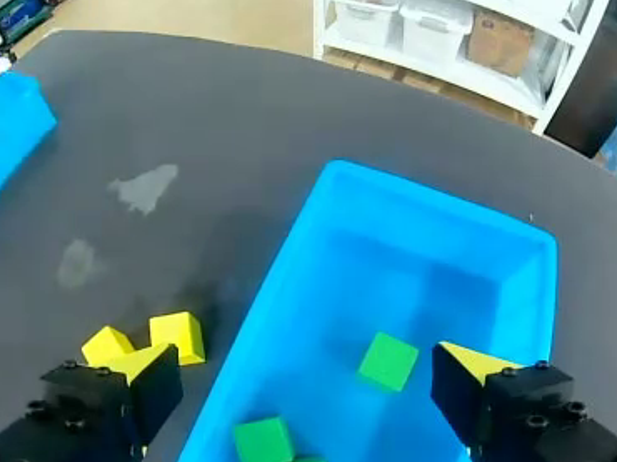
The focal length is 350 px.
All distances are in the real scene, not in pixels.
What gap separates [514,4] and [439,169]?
114.6 centimetres

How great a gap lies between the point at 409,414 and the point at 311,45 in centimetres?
184.4

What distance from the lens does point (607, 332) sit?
0.743 feet

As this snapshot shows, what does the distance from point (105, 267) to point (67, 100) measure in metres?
0.311

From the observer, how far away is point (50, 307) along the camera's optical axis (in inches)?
10.07

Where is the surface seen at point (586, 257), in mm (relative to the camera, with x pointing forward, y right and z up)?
(265, 270, -27)

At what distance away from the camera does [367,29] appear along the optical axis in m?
1.322

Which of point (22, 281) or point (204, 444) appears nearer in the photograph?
point (204, 444)

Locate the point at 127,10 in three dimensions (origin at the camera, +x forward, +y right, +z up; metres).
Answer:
(2.135, -1.461, 1.742)

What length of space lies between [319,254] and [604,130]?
1.615m

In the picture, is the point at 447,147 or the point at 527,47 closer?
the point at 447,147

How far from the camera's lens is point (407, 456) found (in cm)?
19.2

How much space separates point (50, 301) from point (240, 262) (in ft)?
0.627

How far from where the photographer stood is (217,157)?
33.3 cm

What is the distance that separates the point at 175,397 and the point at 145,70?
466 mm

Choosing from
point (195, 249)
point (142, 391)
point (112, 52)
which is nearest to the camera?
point (142, 391)

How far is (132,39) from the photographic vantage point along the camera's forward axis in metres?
0.477

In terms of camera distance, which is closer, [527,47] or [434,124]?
[434,124]

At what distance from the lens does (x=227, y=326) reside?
25.0 centimetres

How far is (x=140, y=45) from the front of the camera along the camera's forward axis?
463 mm

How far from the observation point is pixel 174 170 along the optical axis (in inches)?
12.90

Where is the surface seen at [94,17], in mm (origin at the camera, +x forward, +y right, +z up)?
(2170, -1838, 1793)

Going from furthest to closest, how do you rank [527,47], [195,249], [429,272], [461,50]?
[461,50] > [527,47] > [195,249] > [429,272]
